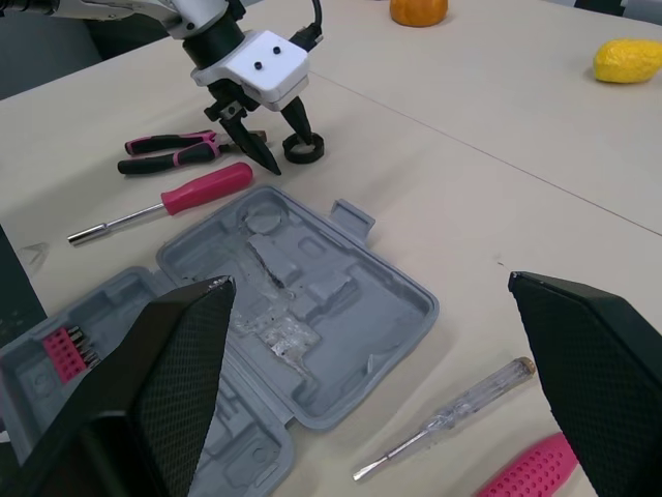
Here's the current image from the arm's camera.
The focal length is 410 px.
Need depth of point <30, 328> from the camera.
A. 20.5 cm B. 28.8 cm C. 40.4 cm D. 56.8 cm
B
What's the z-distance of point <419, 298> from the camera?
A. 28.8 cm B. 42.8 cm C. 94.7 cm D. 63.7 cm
A
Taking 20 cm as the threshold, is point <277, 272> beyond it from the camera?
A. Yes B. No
A
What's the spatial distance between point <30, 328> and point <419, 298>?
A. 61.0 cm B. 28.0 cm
B
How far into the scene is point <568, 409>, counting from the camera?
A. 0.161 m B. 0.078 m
B
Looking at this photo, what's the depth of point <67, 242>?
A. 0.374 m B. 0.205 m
A
